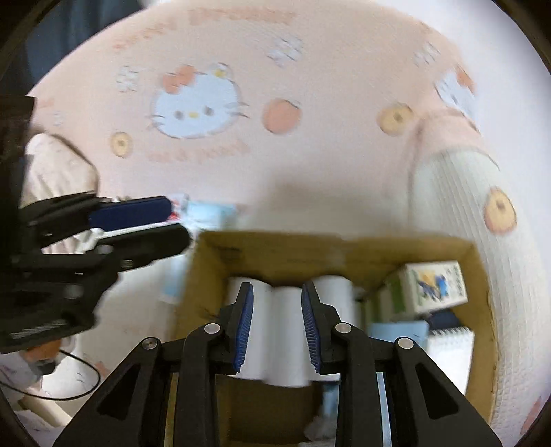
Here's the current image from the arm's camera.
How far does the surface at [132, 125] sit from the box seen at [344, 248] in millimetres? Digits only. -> 454
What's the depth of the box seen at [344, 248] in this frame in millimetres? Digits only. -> 171
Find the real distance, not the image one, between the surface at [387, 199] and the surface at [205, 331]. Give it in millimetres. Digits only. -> 384
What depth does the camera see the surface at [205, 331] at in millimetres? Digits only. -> 76
